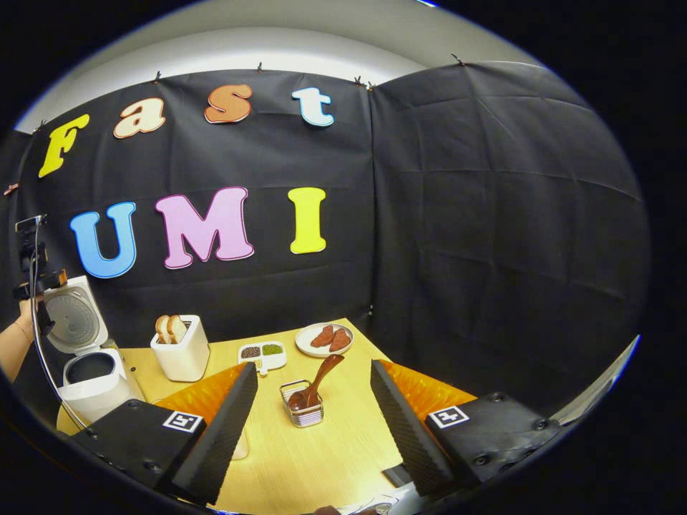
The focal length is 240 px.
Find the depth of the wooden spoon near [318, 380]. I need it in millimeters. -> about 400 mm
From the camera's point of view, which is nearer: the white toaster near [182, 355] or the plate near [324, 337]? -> the white toaster
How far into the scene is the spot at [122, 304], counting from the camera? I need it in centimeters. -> about 57.5 cm
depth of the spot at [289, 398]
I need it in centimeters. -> about 39.7 cm
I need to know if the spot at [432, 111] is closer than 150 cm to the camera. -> yes
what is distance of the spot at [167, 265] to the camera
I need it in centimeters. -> about 67.3 cm
